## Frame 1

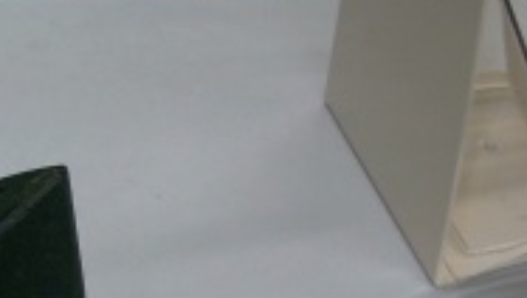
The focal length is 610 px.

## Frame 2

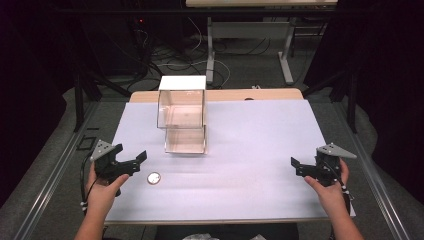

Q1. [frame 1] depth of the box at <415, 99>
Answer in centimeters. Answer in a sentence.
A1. That's 23.5 centimetres.

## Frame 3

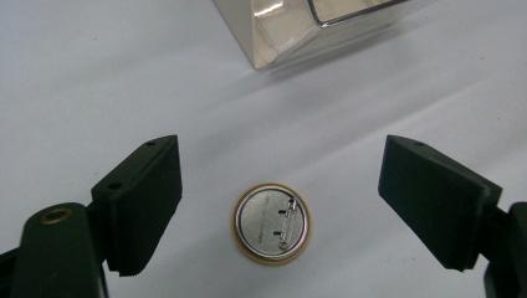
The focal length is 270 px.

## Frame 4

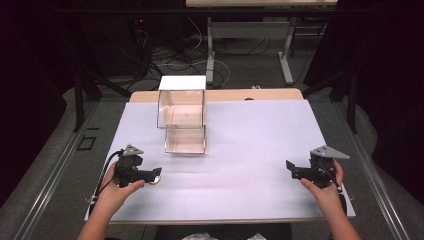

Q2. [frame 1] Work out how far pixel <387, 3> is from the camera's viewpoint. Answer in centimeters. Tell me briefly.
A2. 25.0 centimetres.

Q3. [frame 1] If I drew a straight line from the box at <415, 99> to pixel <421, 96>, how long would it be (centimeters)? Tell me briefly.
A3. Estimated: 0.4 centimetres.

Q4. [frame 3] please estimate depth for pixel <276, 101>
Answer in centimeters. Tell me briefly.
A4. Roughly 18.7 centimetres from the viewpoint.

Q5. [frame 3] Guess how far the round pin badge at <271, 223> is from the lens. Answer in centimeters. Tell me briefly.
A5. Depth: 15.2 centimetres.

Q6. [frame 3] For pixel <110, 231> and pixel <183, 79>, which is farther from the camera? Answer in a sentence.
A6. Pixel <183, 79> is the more distant one.

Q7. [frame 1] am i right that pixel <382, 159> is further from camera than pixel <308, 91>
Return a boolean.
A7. false

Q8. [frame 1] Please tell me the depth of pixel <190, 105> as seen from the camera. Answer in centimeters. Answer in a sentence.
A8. It's 31.7 centimetres away.

